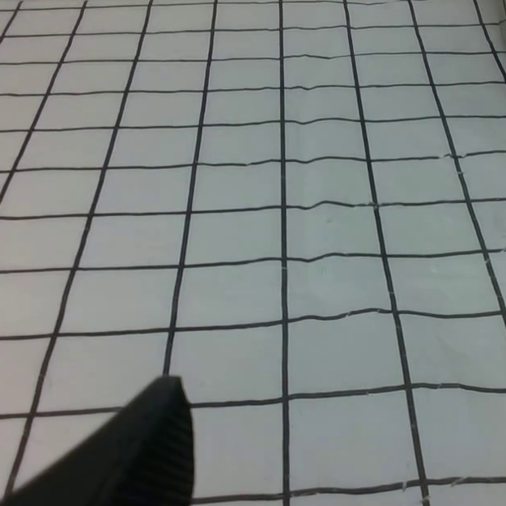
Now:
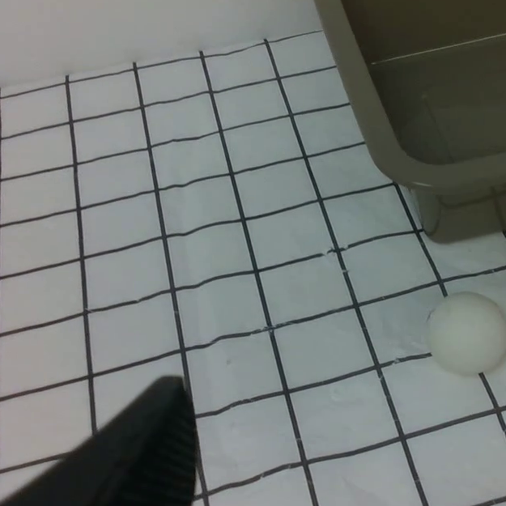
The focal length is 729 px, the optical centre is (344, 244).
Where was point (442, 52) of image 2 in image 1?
out of view
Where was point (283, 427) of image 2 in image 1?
[377, 281]
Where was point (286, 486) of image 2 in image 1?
[372, 325]
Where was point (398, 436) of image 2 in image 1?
[499, 311]
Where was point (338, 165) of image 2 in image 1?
[465, 95]
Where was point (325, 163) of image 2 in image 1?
[451, 92]
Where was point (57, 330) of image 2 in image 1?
[164, 172]
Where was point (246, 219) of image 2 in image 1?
[365, 121]
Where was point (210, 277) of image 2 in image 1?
[322, 156]
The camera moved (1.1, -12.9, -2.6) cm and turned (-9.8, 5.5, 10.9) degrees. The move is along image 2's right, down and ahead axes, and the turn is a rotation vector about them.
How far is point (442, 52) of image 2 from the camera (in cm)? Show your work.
Same point in image 1: out of view, so can't triangulate
Estimated depth ≈ 52.2 cm
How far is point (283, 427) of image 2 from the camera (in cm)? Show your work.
Same point in image 1: (377, 281)
Lens distortion: small
Corrected for the turn = (377, 281) rotated by (9.8, -5.5, -10.9) degrees = (302, 156)
Disparity in y = 156 − 427 = -271 px
Pixels from centre = 156 − 244 = -88 px
Depth = (focal length × move down − pixels from centre × move ahead) / disparity = (729 × (-12.9) − (-88) × (-2.6)) / (-271) = (-9404.1 − 228.8) / (-271) = -9632.9 / (-271) = 35.5 cm
